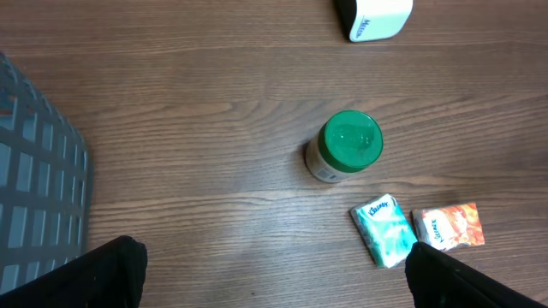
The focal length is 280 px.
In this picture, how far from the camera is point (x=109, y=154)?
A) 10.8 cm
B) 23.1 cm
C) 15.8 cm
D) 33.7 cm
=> D
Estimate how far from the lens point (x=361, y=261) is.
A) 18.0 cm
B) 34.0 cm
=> B
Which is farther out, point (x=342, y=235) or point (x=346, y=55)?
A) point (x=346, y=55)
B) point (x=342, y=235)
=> A
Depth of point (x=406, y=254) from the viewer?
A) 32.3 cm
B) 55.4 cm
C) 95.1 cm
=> A
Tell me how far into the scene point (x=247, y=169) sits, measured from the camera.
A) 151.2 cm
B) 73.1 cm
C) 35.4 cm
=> C
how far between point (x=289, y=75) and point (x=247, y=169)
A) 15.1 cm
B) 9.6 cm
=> A
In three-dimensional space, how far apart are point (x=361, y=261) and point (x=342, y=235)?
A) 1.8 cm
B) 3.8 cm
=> B
